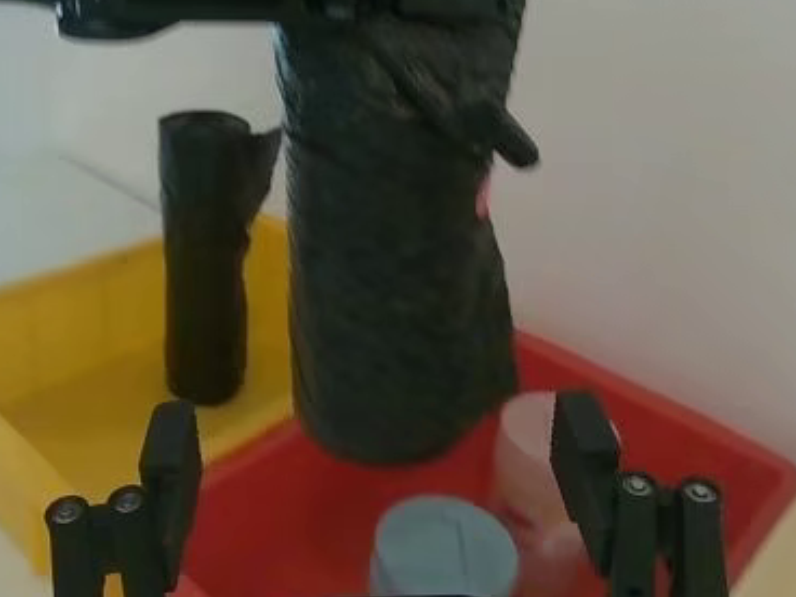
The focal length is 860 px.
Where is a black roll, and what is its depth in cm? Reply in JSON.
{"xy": [213, 163], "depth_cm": 42.0}
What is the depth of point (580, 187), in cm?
45.9
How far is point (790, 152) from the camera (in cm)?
38.7
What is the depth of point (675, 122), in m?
0.418
